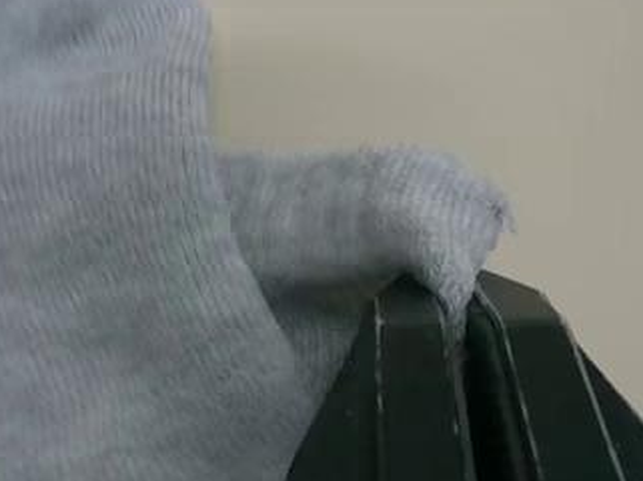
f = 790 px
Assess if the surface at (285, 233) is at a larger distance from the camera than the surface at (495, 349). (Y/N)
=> Y
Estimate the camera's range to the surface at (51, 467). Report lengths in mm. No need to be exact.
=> ~88 millimetres
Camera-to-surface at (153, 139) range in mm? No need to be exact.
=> ~99 millimetres
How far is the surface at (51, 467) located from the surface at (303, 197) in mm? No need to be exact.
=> ~41 millimetres
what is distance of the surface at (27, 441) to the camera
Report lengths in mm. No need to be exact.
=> ~89 millimetres
